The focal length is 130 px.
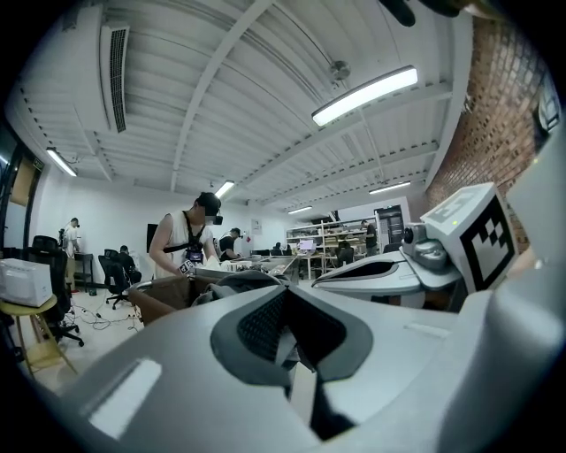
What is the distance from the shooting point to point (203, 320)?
5.2 cm

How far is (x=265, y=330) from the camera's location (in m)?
0.075

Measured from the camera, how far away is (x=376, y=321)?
0.048 metres

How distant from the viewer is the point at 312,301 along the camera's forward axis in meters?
0.076

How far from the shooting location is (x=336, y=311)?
0.205ft

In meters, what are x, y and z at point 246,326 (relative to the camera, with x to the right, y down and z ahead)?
(-0.021, 0.057, 0.059)

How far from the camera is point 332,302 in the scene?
73mm

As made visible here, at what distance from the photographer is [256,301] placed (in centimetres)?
7.5

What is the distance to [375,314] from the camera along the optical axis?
53mm

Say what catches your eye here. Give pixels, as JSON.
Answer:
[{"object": "pinched grey fabric", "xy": [286, 348]}]
